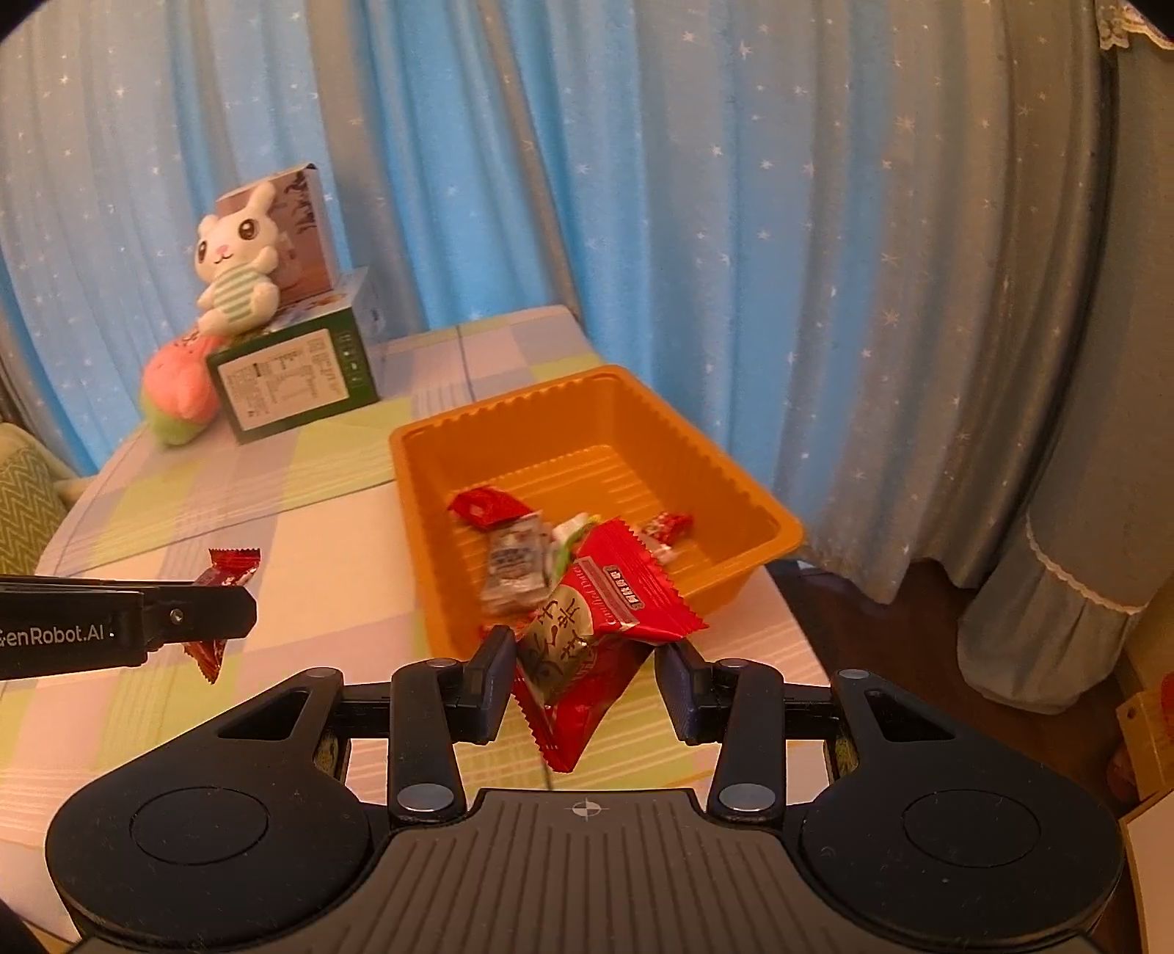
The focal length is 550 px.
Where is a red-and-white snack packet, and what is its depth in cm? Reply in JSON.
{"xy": [585, 643], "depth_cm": 12.7}
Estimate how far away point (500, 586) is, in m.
0.353
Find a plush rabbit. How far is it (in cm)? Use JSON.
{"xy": [238, 246], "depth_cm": 51.2}
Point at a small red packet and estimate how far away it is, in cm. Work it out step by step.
Position in the image: (483, 508)
Opposite edges: (477, 527), (502, 491)
Size in the image = √((502 − 477)² + (527 − 491)²) = 44 px
Actual size ≈ 3.4 cm
Distance = focal length × actual size ÷ size in the image = 550 × 3.4 ÷ 44 = 42.5 cm
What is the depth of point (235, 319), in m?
0.540
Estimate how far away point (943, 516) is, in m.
1.163
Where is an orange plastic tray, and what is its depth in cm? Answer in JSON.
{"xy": [593, 442], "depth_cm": 50.5}
